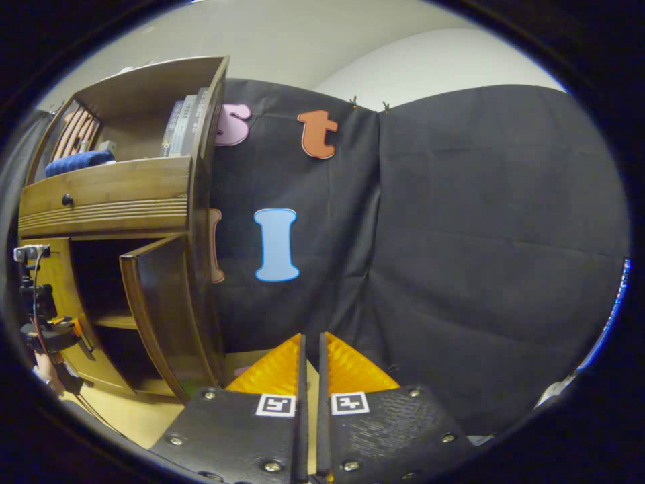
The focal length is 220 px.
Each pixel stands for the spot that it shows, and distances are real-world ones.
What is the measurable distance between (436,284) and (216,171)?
0.910 meters

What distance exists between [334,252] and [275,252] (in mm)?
253

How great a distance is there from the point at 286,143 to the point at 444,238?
2.369 ft

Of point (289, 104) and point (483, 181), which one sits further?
point (289, 104)

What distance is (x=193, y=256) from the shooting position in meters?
0.354

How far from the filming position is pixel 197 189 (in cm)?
38.2

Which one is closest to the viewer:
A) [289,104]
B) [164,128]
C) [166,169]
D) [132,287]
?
[132,287]

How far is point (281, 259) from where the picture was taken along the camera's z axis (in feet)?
2.703

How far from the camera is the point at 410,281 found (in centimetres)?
77.7

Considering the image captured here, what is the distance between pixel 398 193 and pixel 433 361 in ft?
2.572

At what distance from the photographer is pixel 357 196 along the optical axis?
3.016 feet

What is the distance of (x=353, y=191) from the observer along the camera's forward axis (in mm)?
914

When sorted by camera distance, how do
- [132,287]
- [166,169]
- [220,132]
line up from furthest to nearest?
1. [220,132]
2. [166,169]
3. [132,287]

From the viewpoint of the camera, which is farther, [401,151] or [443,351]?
[401,151]

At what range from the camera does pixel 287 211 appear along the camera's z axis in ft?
2.672

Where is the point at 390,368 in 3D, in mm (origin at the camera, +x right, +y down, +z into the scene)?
(335, 672, 824)

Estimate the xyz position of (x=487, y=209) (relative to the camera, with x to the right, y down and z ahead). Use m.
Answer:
(0.519, -0.118, 0.524)

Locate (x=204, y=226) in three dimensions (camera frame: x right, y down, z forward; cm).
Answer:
(-33.2, -5.0, 54.3)

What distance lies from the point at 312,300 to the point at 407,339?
451mm

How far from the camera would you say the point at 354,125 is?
2.956ft

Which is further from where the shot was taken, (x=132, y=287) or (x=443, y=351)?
(x=443, y=351)

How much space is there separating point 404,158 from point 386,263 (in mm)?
528

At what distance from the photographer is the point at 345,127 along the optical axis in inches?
35.03
